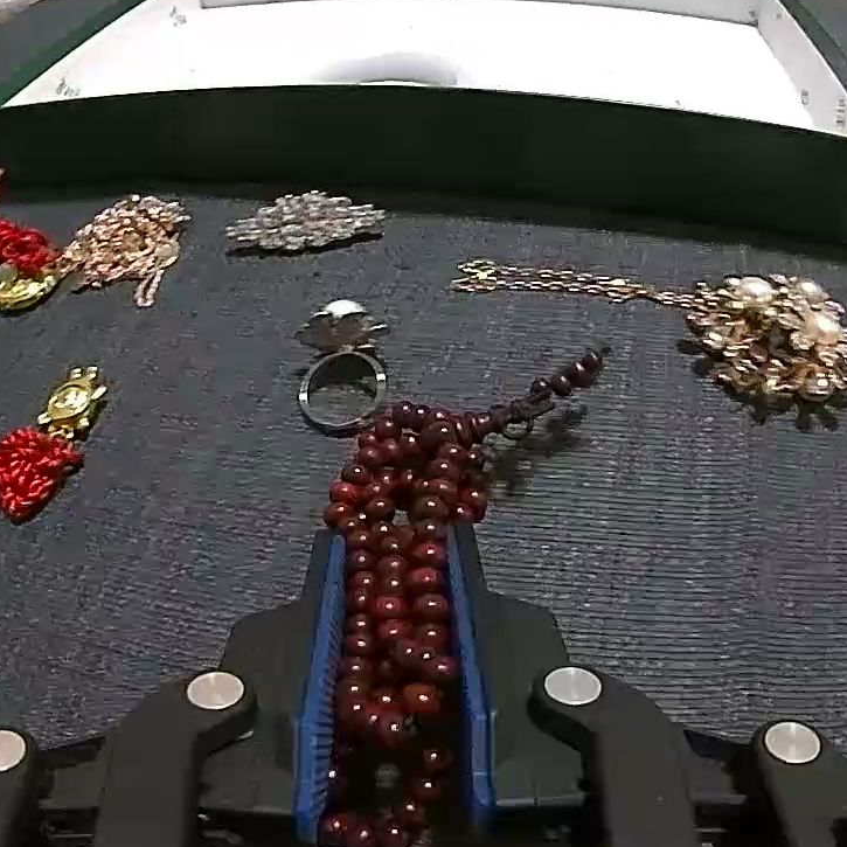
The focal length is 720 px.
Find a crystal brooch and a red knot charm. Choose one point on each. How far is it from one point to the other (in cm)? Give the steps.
Crystal brooch: pixel (310, 223), depth ≈ 19.8 cm
Red knot charm: pixel (21, 264), depth ≈ 19.5 cm
Offset in the image plane ≈ 9.0 cm
Depth offset = 19.8 - 19.5 = 0.3 cm
Distance = √(offset in the image plane² + depth offset²) = √(9.0² + 0.3²) = 9.0 cm
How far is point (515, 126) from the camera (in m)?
0.19
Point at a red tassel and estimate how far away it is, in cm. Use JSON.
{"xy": [39, 443], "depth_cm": 14.9}
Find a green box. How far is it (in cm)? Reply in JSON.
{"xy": [443, 139], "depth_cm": 19.7}
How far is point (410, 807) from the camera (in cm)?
9.1
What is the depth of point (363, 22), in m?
0.33
